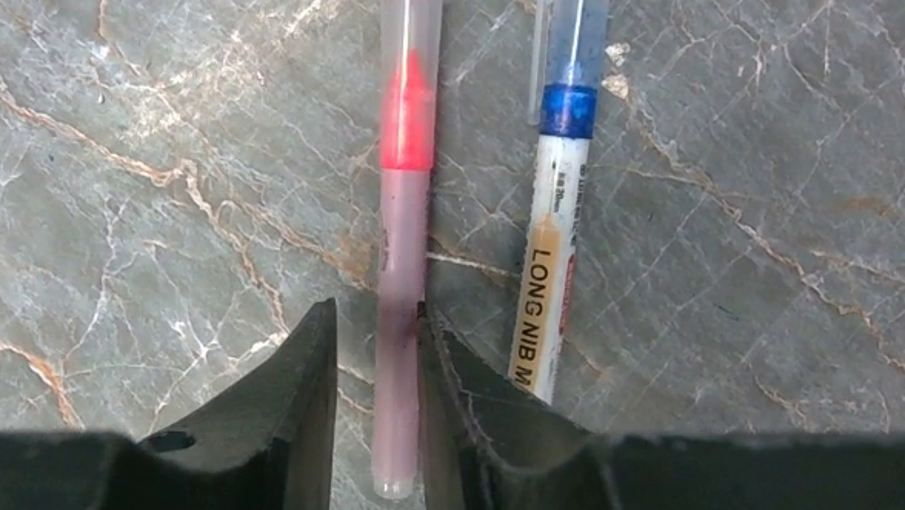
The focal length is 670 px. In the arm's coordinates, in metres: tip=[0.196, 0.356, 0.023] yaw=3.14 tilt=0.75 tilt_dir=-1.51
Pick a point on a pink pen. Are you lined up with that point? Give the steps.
Pink pen: pixel (413, 5)
Where the gripper would land, going straight down: (380, 304)
Offset right in the picture ≈ 0.007 m
Offset up in the picture ≈ 0.068 m
Picture right, in the arm's axes = (cos(yaw), sin(yaw)) = (cos(3.14), sin(3.14)) = (-1.000, 0.002)
Picture up, in the arm's axes = (-sin(yaw), cos(yaw)) = (-0.002, -1.000)
Move = offset right · picture right + offset up · picture up = 0.007 · (-1.000, 0.002) + 0.068 · (-0.002, -1.000) = (-0.007, -0.068) m
New position = tip + move = (0.196, 0.356) + (-0.007, -0.068) = (0.189, 0.288) m
Length of the move = √((-0.007)² + (-0.068)²) = 0.068 m
Lined up (within 0.02 m)? 0.068 ≥ 0.02, so no
